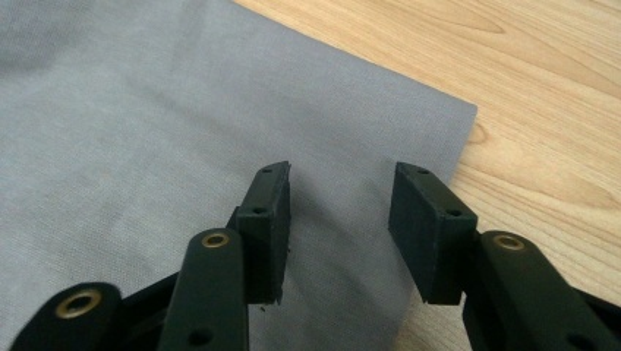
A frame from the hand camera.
Input: Next, the distance between the grey fabric at (182, 110) and the spot at (60, 331). Report lengths in cm. Answer in JSON.
Output: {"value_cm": 8.7}
Input: distance the spot at (199, 173) and the spot at (68, 202)
Report lengths in cm. Answer in JSON.
Output: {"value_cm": 4.2}
Input: distance camera the grey fabric at (182, 110)
Report lengths in cm. Answer in JSON.
Output: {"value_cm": 12.0}
